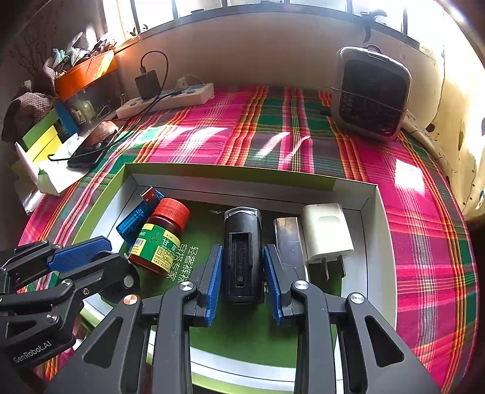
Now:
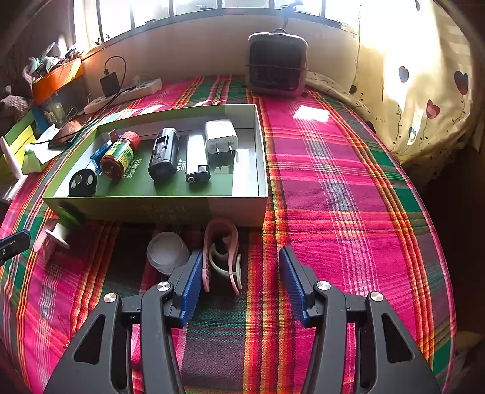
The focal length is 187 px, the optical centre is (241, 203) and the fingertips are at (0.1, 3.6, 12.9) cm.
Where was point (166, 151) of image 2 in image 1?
[252, 273]
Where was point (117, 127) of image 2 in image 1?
[154, 171]
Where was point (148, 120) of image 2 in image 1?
[205, 174]
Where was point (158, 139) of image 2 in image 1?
[235, 236]
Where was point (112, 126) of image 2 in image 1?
[147, 168]
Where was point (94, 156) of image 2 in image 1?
[121, 230]
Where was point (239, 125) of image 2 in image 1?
[344, 205]
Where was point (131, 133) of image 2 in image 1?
[173, 204]
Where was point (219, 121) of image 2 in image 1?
[326, 209]
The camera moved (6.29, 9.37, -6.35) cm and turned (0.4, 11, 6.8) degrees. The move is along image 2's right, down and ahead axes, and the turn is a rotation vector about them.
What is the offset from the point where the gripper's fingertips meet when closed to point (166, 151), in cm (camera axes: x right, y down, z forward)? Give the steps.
In image 1: (252, 273)
Lens distortion: small
Corrected for the turn = (252, 273) rotated by (-0.4, -11, -6.8) degrees = (224, 275)
Disparity in y = 275 - 151 = 124 px
Pixels from centre = 275 - 203 = 72 px
Depth = (focal length · move down - pixels from centre · move ahead) / disparity = (187 · 9.37 - 72 · (-6.35)) / 124 = (1752.19 - (-457.2)) / 124 = 2209.39 / 124 = 17.8 cm
Right of the camera ≈ -7.8 cm
Down from the camera ≈ -5.4 cm
Offset = (right, down, depth) - fingertips = (-7.8, -5.4, 17.8) - (0.1, 3.6, 12.9) = (-7.9, -9.0, 4.9) cm
Between the fingers? no
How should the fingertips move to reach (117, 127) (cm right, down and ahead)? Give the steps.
In image 1: (154, 171)
Lens distortion: too large to triangulate
Depth ≈ 21.2 cm
Right of the camera ≈ -18.1 cm
Down from the camera ≈ -11.1 cm
Offset = (right, down, depth) - fingertips = (-18.1, -11.1, 21.2) - (0.1, 3.6, 12.9) = (-18.2, -14.7, 8.3) cm
Between the fingers? no
